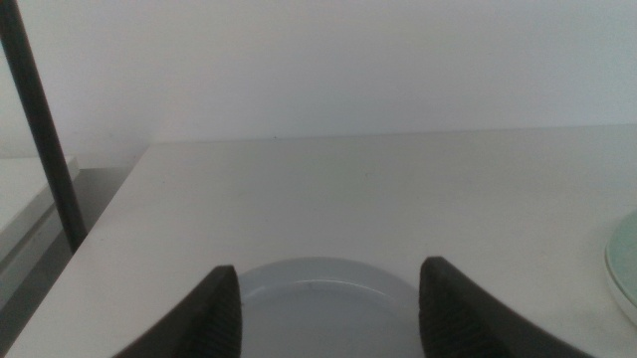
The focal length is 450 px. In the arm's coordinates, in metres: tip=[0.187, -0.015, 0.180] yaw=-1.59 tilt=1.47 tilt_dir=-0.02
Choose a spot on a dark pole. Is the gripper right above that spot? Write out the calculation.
Dark pole: pixel (41, 129)
Going straight down, the gripper lands: below the image
Error right in the image ~ -0.243 m
Error up in the image ~ 0.281 m
Image right, in the arm's axes = (cos(yaw), sin(yaw)) = (cos(-1.59), sin(-1.59)) = (-0.019, -1.000)
Image up, in the arm's axes = (-sin(yaw), cos(yaw)) = (1.000, -0.019)
Move = error right * image right + error up * image up = -0.243 * (-0.019, -1.000) + 0.281 * (1.000, -0.019) = (0.286, 0.238) m
Goal = tip + move = (0.187, -0.015) + (0.286, 0.238) = (0.473, 0.223) m
Distance to move = sqrt(0.286**2 + 0.238**2) = 0.372 m
Lined up (within 0.02 m)? 0.372 >= 0.02, so no
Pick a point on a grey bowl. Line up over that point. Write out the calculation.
Grey bowl: pixel (318, 297)
Going straight down, the gripper lands: below the image
Error right in the image ~ 0.000 m
Error up in the image ~ 0.185 m
Image right, in the arm's axes = (cos(yaw), sin(yaw)) = (cos(-1.59), sin(-1.59)) = (-0.019, -1.000)
Image up, in the arm's axes = (-sin(yaw), cos(yaw)) = (1.000, -0.019)
Move = error right * image right + error up * image up = 0.000 * (-0.019, -1.000) + 0.185 * (1.000, -0.019) = (0.185, -0.004) m
Goal = tip + move = (0.187, -0.015) + (0.185, -0.004) = (0.372, -0.019) m
Distance to move = sqrt(0.185**2 + (-0.004)**2) = 0.185 m
Lined up to begin with (within 0.02 m)? 0.185 >= 0.02, so no
